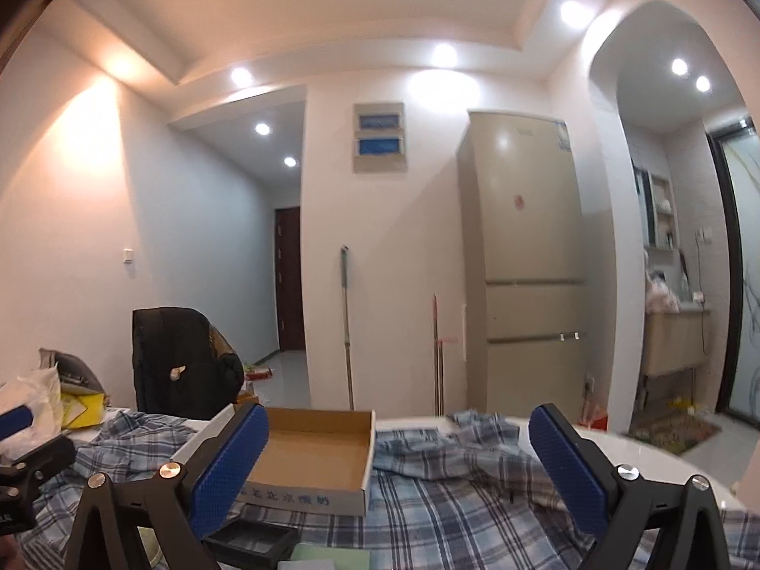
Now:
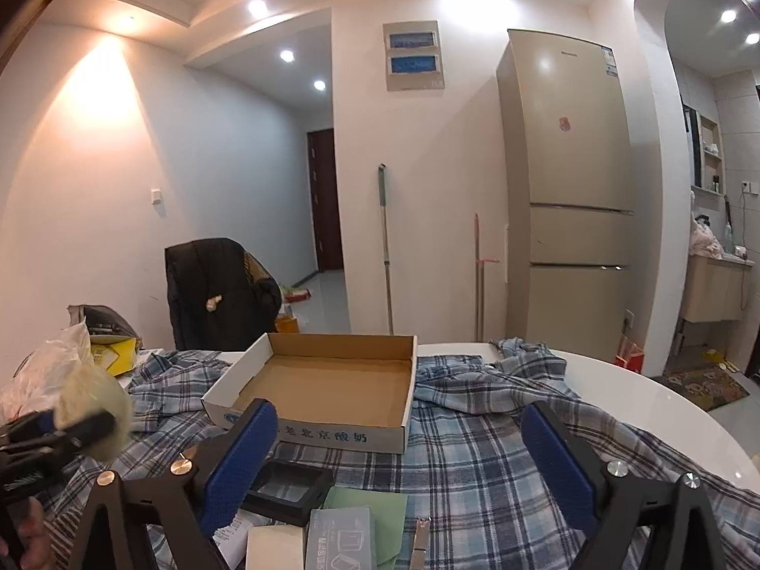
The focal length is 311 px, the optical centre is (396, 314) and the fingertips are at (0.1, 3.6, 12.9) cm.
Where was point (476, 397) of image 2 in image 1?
[433, 464]
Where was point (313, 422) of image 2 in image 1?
[278, 485]
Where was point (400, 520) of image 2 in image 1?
out of view
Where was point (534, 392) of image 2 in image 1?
[487, 456]
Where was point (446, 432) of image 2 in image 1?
[405, 497]
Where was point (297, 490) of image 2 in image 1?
[264, 544]
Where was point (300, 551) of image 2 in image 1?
out of view
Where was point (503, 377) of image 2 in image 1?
[458, 445]
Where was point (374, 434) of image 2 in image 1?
[336, 497]
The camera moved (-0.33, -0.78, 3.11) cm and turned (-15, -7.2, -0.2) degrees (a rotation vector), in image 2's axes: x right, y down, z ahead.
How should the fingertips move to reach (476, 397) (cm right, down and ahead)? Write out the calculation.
Same point in image 1: (433, 464)
Lens distortion: too large to triangulate
Depth by eye ≈ 34.2 cm
Right of the camera ≈ 9.3 cm
Down from the camera ≈ 9.6 cm
Offset = (right, down, depth) − fingertips = (9.3, 9.6, 34.2) − (0.1, 3.6, 12.9) = (9.2, 6.0, 21.3) cm
Between the fingers? no
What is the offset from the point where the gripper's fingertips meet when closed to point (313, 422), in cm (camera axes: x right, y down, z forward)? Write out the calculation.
Same point in image 1: (278, 485)
Lens distortion: too large to triangulate
Depth by eye ≈ 27.8 cm
Right of the camera ≈ -7.9 cm
Down from the camera ≈ 10.3 cm
Offset = (right, down, depth) − fingertips = (-7.9, 10.3, 27.8) − (0.1, 3.6, 12.9) = (-8.0, 6.7, 14.9) cm
Between the fingers? no
